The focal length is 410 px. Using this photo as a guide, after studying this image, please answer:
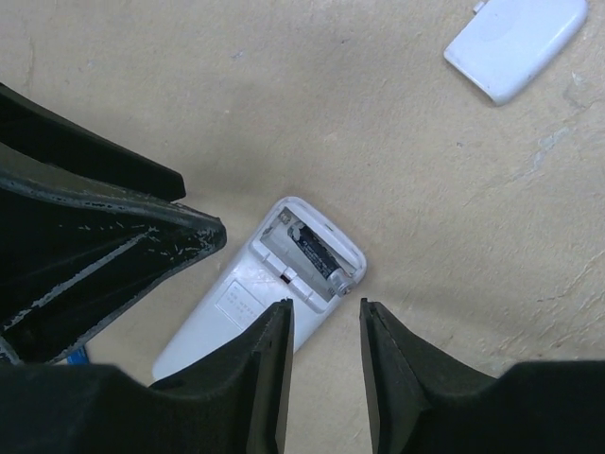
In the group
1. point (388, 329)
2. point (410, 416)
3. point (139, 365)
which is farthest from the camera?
point (139, 365)

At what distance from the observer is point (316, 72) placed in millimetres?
197

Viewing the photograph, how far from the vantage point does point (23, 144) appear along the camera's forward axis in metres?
0.147

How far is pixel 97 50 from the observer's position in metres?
0.236

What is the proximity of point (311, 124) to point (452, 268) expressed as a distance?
96mm

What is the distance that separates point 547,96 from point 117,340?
266 mm

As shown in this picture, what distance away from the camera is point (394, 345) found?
0.094 metres

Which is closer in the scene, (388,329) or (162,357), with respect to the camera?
(388,329)

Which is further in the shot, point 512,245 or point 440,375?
point 512,245

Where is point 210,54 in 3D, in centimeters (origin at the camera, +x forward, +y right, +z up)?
(21.4, -4.7, 8.8)

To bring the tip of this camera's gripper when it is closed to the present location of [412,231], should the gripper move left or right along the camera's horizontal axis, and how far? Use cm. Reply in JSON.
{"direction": "right", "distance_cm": 4.3}

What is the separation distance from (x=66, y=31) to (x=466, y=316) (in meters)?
0.264

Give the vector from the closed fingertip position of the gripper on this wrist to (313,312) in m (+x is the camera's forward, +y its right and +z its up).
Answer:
(0.046, -0.004, -0.012)

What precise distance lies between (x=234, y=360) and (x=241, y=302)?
0.389 feet

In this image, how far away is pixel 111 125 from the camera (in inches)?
9.40

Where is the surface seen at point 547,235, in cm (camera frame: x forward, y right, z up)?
(17.3, 10.8, -0.4)

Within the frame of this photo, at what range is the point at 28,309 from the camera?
0.123 meters

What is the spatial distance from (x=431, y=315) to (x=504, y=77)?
111 mm

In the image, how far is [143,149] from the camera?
0.768 feet

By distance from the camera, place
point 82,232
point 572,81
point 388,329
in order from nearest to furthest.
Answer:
point 388,329 → point 82,232 → point 572,81

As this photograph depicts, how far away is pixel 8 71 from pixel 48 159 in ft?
0.491

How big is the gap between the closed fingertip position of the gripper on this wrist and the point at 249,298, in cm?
6.7

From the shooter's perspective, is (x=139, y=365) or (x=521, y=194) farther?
(x=139, y=365)

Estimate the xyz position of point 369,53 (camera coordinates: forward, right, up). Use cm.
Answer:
(18.8, 3.1, 8.0)

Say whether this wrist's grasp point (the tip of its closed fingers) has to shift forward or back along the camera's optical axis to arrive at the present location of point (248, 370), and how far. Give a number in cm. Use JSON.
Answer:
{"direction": "back", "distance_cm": 6.5}

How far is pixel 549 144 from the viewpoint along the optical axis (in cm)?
16.8

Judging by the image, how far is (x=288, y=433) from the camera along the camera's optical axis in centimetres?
22.8
